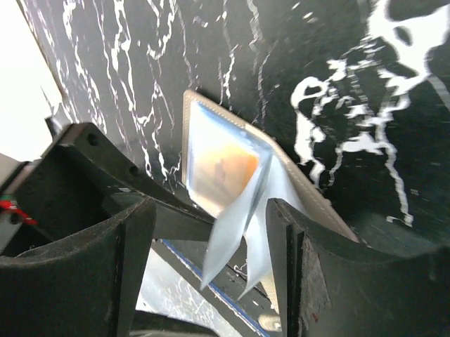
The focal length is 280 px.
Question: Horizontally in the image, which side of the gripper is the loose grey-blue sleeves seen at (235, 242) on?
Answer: right

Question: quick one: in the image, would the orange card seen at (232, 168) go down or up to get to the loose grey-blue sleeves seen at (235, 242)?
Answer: down

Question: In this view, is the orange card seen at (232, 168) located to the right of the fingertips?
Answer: yes

